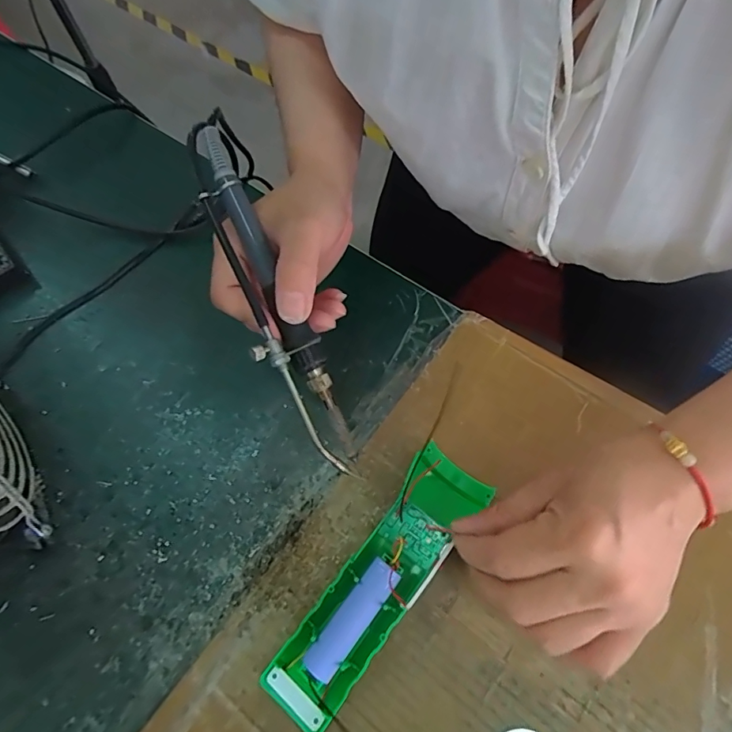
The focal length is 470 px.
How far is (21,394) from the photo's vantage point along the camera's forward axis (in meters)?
0.33

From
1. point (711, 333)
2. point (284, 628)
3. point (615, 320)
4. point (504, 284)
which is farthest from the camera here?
point (504, 284)

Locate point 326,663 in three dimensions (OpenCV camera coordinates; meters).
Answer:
(-0.020, 0.152, 0.243)

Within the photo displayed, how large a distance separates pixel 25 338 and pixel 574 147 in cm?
38.9

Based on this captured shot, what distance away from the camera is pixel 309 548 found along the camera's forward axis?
0.29 meters

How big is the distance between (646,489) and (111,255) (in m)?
0.41

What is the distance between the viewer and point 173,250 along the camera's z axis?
39.5 cm

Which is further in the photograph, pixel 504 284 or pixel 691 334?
pixel 504 284

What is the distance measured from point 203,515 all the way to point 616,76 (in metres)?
0.32

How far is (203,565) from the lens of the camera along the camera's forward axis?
0.967 feet

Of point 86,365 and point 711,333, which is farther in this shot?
point 711,333

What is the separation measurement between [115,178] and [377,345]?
0.32m

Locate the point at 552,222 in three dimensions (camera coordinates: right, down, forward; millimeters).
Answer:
(109, -83, 265)

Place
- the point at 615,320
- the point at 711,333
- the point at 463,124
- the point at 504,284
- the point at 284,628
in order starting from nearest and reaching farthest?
the point at 463,124, the point at 284,628, the point at 711,333, the point at 615,320, the point at 504,284

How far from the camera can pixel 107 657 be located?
272mm

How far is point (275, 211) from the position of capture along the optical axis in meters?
0.26

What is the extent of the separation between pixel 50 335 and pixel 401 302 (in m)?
0.27

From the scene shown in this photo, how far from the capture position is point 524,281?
0.83 meters

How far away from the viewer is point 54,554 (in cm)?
29.3

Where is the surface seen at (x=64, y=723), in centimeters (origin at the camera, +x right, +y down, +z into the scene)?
(-15.9, 18.9, 25.8)

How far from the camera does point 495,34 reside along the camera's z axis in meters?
0.19

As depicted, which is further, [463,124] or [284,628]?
[284,628]

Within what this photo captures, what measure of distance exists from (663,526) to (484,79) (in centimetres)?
21.4
